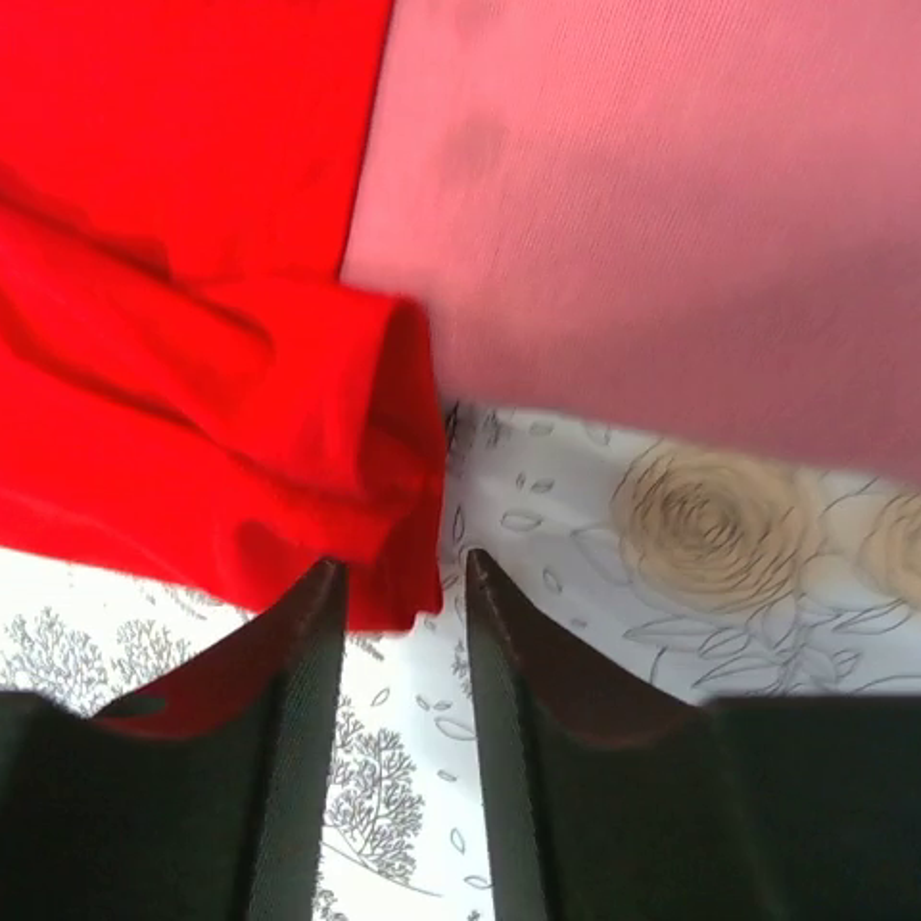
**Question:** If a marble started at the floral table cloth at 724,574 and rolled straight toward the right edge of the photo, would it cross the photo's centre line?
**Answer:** No.

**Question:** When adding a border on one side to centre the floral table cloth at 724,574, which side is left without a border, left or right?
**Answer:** Left.

